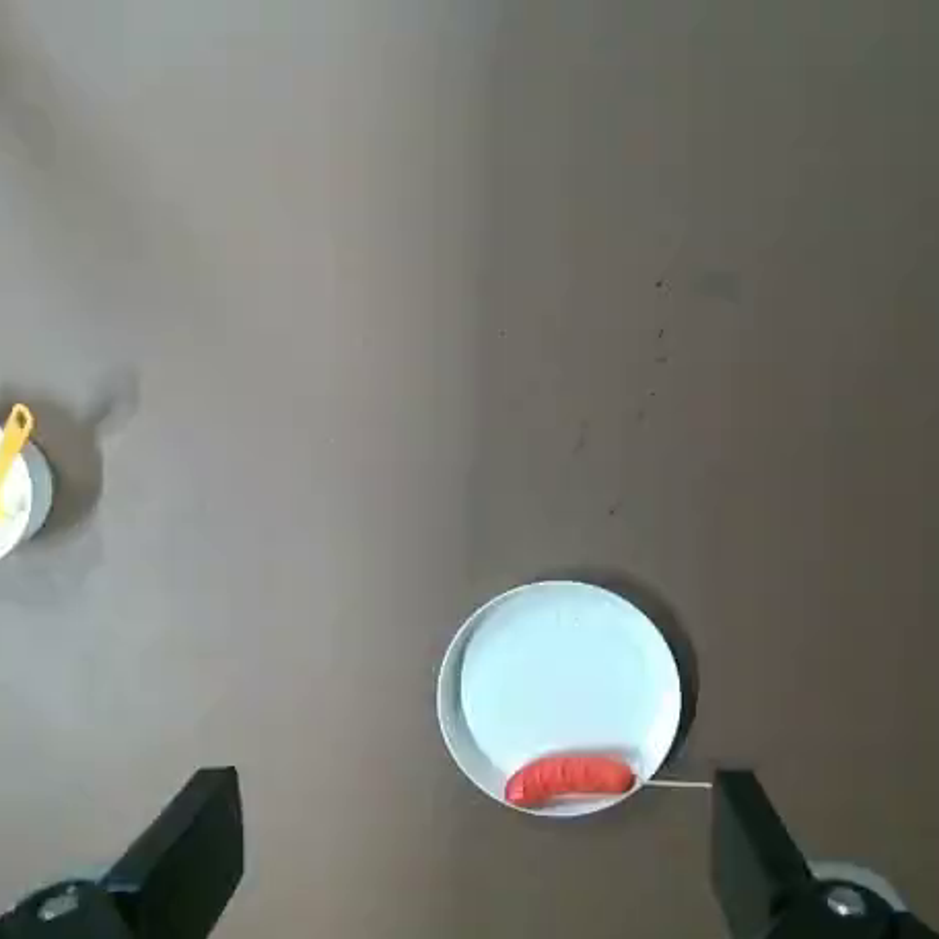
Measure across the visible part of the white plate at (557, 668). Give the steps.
Real span ~ 18.0 cm
Edge pixels: (474, 614), (642, 782)
Span in pixels = sqrt((642 - 474)**2 + (782 - 614)**2) = 238 px
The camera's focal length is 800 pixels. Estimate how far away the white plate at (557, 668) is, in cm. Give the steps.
Depth = focal length * real span / span in pixels = 800 * 18.0 / 238 = 60.5 cm
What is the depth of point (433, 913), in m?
0.637
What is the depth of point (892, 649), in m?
0.605
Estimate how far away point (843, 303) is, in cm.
58.6
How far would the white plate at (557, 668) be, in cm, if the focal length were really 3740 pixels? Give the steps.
Depth = focal length * real span / span in pixels = 3740 * 18.0 / 238 = 282.9 cm
